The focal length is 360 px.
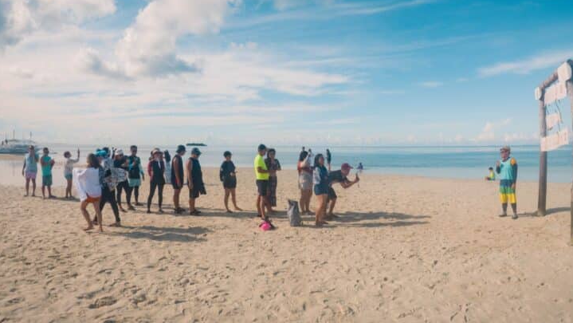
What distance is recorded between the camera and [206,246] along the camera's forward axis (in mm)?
8009

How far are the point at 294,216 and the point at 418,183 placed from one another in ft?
45.1

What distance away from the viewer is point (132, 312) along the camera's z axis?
16.2ft

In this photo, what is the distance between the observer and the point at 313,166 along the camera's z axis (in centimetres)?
1022

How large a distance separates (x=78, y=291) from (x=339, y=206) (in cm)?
898

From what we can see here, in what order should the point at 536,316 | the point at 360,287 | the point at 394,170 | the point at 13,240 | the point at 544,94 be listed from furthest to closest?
the point at 394,170, the point at 544,94, the point at 13,240, the point at 360,287, the point at 536,316

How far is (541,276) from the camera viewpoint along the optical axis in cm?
590

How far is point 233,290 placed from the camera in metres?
5.67

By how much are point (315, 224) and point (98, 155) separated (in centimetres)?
608

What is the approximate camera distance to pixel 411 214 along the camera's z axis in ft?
37.8

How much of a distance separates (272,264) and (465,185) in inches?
633

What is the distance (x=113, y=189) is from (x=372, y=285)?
665cm

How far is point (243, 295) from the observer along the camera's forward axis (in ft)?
18.1

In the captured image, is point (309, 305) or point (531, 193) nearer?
point (309, 305)

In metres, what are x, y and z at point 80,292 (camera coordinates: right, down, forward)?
(-3.08, 1.95, 5.49)

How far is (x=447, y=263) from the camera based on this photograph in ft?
21.9

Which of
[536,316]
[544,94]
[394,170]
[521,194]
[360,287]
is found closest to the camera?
[536,316]

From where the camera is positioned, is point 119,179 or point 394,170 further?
point 394,170

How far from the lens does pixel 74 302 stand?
516 cm

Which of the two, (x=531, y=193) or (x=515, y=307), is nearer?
(x=515, y=307)

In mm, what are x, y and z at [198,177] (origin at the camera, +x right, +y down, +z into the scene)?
(-2626, 472, 10822)

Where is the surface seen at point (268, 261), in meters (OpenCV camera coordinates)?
(-0.33, 1.92, 7.01)

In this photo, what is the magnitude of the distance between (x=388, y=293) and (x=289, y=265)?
192 cm
